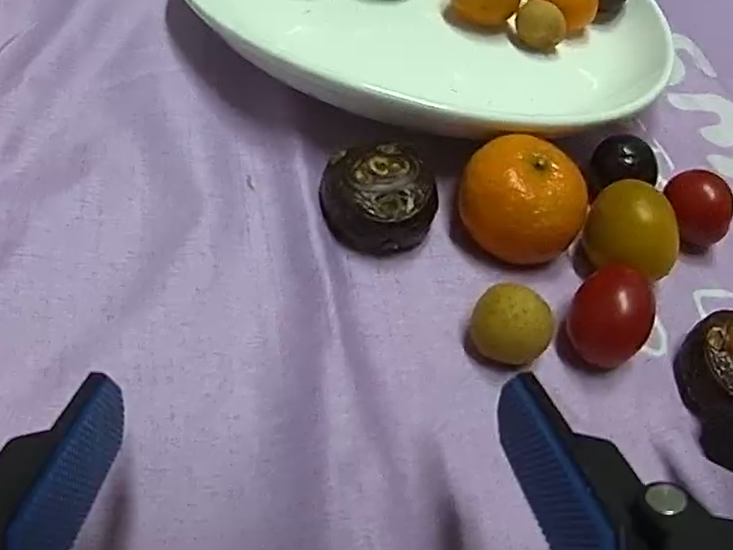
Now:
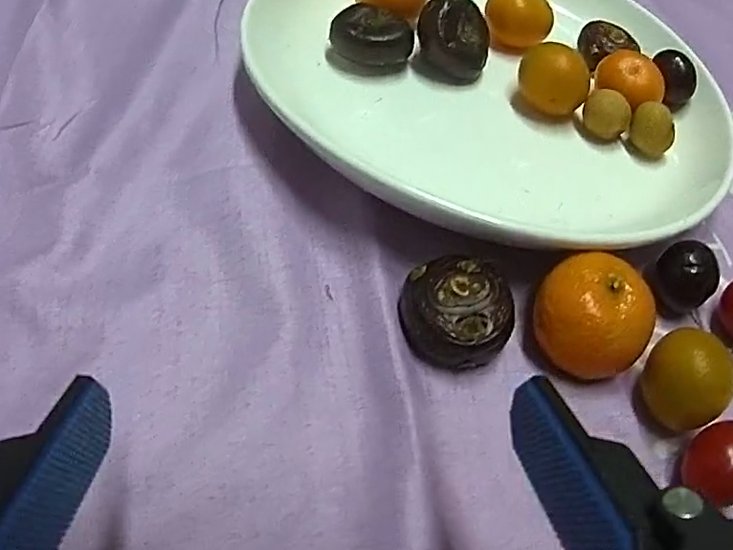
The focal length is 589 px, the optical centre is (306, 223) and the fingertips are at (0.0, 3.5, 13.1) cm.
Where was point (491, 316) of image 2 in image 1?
[411, 193]
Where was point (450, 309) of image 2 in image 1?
[368, 188]
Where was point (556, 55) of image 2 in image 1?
out of view
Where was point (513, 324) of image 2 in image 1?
[437, 207]
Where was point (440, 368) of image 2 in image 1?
[363, 253]
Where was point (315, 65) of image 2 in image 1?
out of view
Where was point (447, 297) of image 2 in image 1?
[365, 176]
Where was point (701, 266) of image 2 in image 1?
[637, 157]
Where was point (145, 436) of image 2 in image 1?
[64, 319]
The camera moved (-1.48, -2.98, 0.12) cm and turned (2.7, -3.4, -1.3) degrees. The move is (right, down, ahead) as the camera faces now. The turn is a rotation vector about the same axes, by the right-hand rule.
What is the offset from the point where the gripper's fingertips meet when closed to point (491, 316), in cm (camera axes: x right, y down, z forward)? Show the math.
Same point in image 1: (411, 193)
Lens distortion: small
Without the rotation = (411, 193) rotated by (-2.7, 3.4, 1.3) degrees = (448, 223)
Disparity in y = 223 - 316 = -93 px
Pixels from centre = 223 - 223 = 0 px
Depth = (focal length * move down - pixels from centre * move ahead) / disparity = (589 * (-2.98) - 0 * 0.12) / (-93) = (-1755.22 - 0) / (-93) = -1755.22 / (-93) = 18.9 cm
Right of the camera ~ 6.2 cm
Down from the camera ~ 3.1 cm
From the fingertips = (right, down, depth) - fingertips = (6.2, 3.1, 18.9) - (0.0, 3.5, 13.1) = (6.2, -0.4, 5.8) cm
Between the fingers? no
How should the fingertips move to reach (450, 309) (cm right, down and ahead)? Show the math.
Same point in image 1: (368, 188)
Lens distortion: small
Without the rotation = (368, 188) rotated by (-2.7, 3.4, 1.3) degrees = (404, 217)
Disparity in y = 217 - 309 = -92 px
Pixels from centre = 217 - 223 = -6 px
Depth = (focal length * move down - pixels from centre * move ahead) / disparity = (589 * (-2.98) - (-6) * 0.12) / (-92) = (-1755.22 - (-0.72)) / (-92) = -1754.5 / (-92) = 19.1 cm
Right of the camera ~ 4.8 cm
Down from the camera ~ 2.9 cm
From the fingertips = (right, down, depth) - fingertips = (4.8, 2.9, 19.1) - (0.0, 3.5, 13.1) = (4.8, -0.6, 6.0) cm
Between the fingers? no
